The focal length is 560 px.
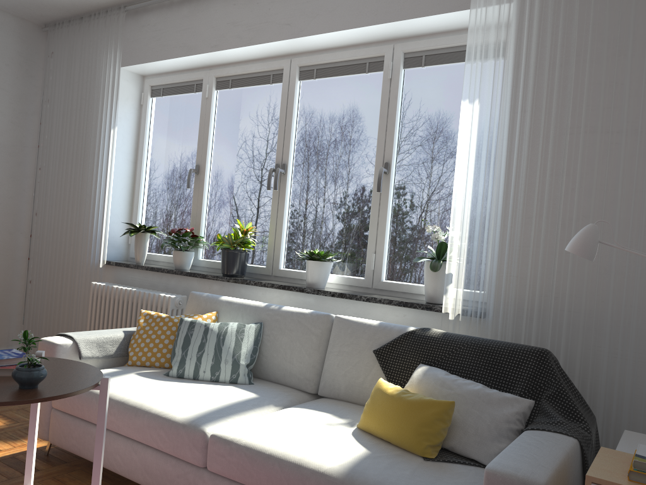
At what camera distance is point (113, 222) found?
443cm

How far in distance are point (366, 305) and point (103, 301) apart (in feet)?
6.67

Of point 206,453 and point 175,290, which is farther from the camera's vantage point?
point 175,290

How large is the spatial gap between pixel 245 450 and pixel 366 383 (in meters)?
0.74

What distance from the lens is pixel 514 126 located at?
2.60 metres

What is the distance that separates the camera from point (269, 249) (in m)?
3.75

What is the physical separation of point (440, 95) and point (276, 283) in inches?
57.9

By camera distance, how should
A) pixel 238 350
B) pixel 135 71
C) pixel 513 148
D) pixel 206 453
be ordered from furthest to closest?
pixel 135 71 > pixel 238 350 > pixel 513 148 > pixel 206 453

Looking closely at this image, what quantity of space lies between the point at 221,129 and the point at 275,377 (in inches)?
79.8

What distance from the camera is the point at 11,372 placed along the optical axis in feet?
5.87

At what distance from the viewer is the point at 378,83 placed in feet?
11.2

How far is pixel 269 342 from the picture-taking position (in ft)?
9.62

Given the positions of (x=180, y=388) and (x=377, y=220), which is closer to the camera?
(x=180, y=388)

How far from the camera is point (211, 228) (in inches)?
162

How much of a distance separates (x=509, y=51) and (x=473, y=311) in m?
1.24

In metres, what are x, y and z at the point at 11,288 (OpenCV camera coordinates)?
(-2.72, 0.32, 4.89)

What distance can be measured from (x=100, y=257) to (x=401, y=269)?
2384 mm

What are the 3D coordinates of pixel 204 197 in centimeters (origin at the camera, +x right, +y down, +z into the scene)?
(-88, -40, 412)

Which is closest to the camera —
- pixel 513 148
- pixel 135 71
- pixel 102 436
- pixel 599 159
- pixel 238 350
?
pixel 102 436

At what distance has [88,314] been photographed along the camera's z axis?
4095 mm

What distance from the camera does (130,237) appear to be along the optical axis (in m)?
4.54

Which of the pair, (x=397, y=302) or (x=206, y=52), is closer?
(x=397, y=302)

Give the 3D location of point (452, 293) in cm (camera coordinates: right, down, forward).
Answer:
(63, 20, 273)
